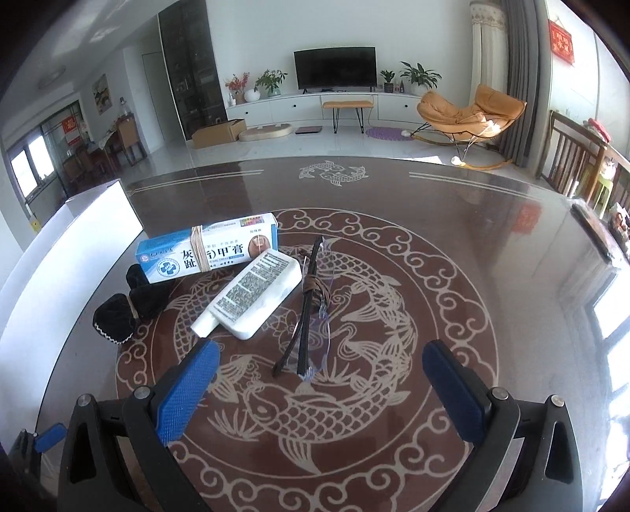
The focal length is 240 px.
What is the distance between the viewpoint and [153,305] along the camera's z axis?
0.20 m

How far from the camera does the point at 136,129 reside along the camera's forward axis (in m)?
2.68

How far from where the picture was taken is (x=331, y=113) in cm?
223.0

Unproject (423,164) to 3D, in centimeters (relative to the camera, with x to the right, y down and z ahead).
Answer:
(19.1, -19.4, 38.5)

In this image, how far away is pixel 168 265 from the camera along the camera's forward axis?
200mm

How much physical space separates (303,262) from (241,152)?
2287 mm

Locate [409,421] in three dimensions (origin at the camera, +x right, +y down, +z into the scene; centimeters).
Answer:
(6.0, 10.0, 13.0)

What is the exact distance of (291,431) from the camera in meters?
0.13

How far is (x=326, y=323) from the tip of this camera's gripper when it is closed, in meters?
0.06

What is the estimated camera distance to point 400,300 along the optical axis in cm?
19.8

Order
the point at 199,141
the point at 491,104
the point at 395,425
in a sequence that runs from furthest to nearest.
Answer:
the point at 199,141, the point at 491,104, the point at 395,425

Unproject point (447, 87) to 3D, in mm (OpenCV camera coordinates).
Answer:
(1363, -1945, 1763)

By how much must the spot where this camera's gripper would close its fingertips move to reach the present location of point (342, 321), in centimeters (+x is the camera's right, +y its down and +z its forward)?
(1.7, 0.5, 6.0)

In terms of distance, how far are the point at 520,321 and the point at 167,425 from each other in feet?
0.85

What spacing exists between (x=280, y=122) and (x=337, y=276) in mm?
2814

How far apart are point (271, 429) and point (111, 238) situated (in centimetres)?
34.7

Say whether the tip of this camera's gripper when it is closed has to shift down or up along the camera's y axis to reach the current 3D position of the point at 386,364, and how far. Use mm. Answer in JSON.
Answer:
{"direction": "down", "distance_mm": 31}

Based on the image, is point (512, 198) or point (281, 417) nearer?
point (281, 417)

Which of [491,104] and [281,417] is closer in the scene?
[281,417]

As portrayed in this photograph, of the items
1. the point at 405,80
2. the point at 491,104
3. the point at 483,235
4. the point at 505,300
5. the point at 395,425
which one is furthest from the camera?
the point at 405,80

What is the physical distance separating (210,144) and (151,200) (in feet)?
8.46

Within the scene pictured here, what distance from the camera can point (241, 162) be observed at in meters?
0.46

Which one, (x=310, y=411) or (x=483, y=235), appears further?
(x=483, y=235)

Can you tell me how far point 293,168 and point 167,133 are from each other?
4.67 m

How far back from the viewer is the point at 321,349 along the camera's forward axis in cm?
17.5

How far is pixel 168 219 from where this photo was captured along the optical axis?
1.107 ft

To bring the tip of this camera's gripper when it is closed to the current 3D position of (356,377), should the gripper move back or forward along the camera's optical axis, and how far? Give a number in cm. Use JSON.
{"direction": "forward", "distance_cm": 2.9}
